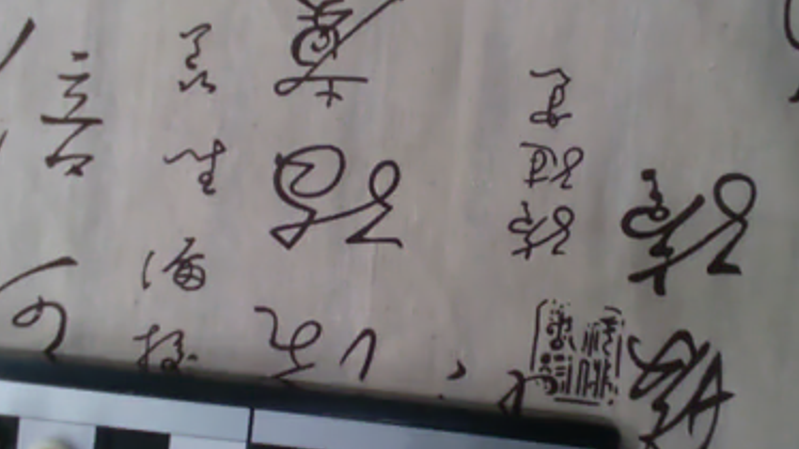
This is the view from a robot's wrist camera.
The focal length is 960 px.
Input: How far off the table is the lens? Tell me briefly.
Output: The lens's height over the table is 0.297 m.
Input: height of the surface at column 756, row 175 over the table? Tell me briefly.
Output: The surface at column 756, row 175 is 0.000 m above the table.
